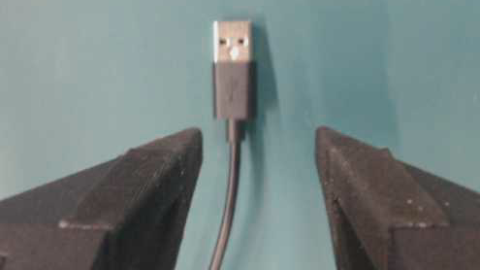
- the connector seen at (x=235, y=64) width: 14 mm.
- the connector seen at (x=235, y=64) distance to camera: 204 mm.
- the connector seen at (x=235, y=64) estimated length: 32 mm.
